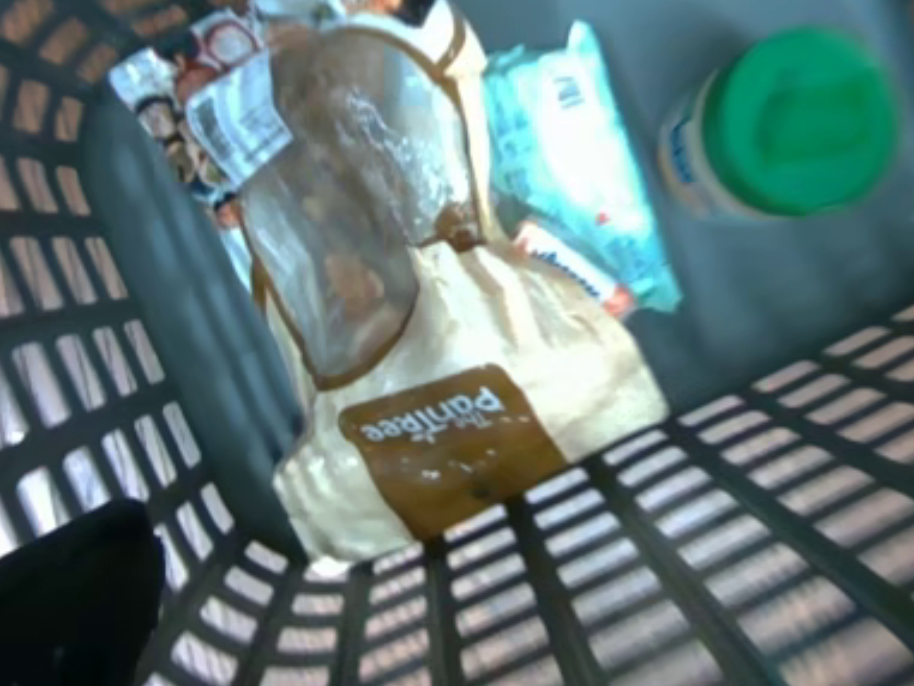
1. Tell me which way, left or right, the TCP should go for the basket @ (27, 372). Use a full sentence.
To bring the tool in line with the basket, nudge it left.
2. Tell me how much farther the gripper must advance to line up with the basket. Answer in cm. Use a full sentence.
In the pointing direction, the distance still to close between the jaws and the basket is 12.0 centimetres.
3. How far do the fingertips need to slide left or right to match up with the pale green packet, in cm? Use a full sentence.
The side offset from the fingertips to the pale green packet works out to 0.9 centimetres right.
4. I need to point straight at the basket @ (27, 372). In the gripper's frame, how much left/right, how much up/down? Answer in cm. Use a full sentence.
Aligning the claw with the basket @ (27, 372) in the gripper's frame takes 15.1 centimetres left and 5.5 centimetres down.
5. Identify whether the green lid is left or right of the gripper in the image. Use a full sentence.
Relative to my fingers, the green lid is on my right.
